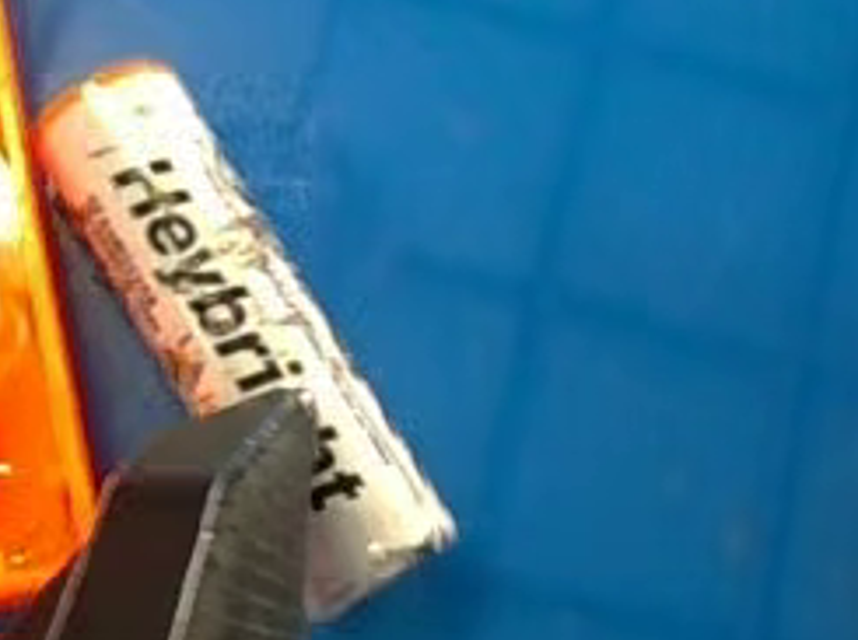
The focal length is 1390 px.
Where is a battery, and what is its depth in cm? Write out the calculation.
Position in the image: (148, 187)
Opposite edges: (84, 82), (389, 580)
Size in pixels = sqrt((389 - 84)^2 + (580 - 82)^2) = 584 px
True size: about 5.0 cm
Depth = focal length * true size / size in pixels = 1390 * 5.0 / 584 = 11.9 cm
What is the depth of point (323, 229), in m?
0.13
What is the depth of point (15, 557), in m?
0.11
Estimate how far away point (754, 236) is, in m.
0.13
